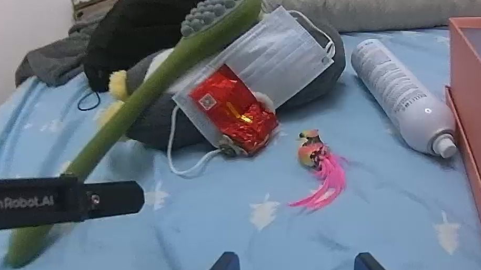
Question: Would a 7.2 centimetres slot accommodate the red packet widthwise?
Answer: Yes.

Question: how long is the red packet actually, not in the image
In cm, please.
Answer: About 10.2 centimetres.

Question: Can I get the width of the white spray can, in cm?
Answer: roughly 5.1 centimetres

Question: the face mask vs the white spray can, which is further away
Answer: The face mask sits farther back.

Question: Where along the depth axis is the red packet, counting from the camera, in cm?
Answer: About 43.7 centimetres from the camera.

